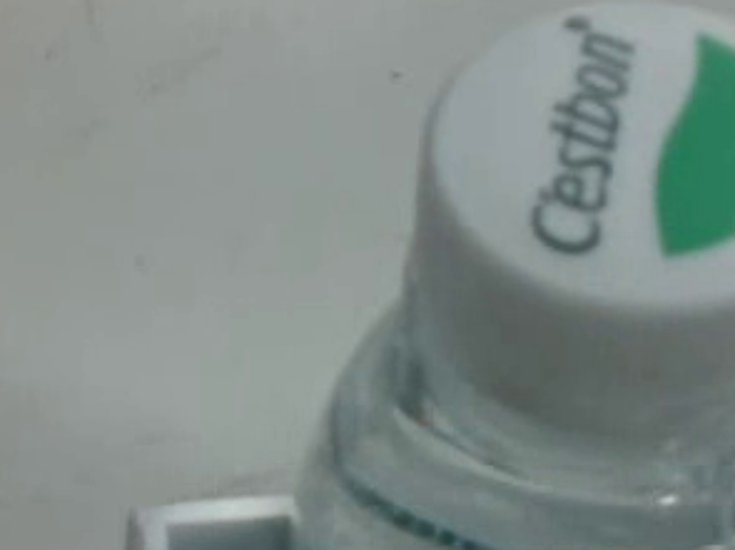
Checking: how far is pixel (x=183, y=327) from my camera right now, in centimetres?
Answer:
34.8 cm
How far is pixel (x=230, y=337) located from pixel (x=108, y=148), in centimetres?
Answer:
6.5 cm
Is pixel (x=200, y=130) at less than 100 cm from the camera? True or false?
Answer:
True
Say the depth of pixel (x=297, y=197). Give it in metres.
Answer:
0.378 m
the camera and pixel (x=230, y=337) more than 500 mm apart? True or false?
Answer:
False
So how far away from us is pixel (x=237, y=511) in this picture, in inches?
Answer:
9.1 in
